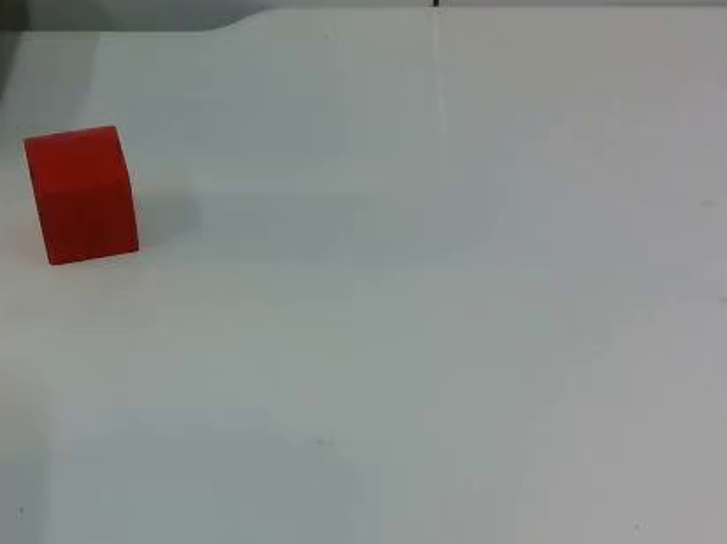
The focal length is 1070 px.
**Question:** Ignore everything else; how wide is the red cube?
**Answer:** 47 millimetres

